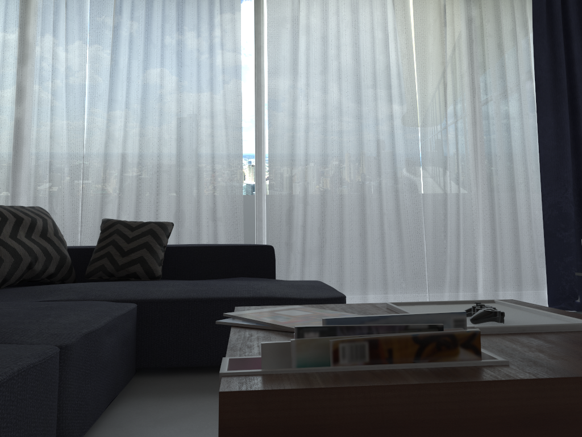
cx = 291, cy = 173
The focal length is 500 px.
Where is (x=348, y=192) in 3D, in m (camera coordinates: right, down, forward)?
(0.41, 0.14, 3.62)

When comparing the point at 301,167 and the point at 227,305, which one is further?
the point at 301,167

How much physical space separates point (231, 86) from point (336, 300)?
2092mm

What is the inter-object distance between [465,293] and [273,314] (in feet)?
9.27

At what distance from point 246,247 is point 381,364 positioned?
2.22 m

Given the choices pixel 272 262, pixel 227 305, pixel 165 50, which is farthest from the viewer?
pixel 165 50

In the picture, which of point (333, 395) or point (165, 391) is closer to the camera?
point (333, 395)

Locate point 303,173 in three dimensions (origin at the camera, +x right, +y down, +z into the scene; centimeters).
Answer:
(9, 0, 358)

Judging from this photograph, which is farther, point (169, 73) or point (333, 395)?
point (169, 73)

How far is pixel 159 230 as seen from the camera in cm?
280

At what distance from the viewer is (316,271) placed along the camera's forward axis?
3493 millimetres

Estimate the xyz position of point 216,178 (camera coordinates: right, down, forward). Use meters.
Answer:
(-0.52, 0.04, 3.54)

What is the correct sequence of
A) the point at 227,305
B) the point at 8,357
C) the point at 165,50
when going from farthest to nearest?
the point at 165,50 → the point at 227,305 → the point at 8,357

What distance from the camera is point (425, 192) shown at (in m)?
3.64

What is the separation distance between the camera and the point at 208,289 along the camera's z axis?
2.16 meters

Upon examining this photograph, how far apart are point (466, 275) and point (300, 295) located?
1.96 meters

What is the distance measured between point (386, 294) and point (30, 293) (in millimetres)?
2262

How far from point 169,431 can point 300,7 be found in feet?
10.2

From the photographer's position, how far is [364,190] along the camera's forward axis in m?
3.56

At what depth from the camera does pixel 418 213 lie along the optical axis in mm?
3610

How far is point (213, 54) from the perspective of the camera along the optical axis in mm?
3654

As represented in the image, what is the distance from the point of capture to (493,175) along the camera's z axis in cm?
369

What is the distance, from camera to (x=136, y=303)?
199 centimetres
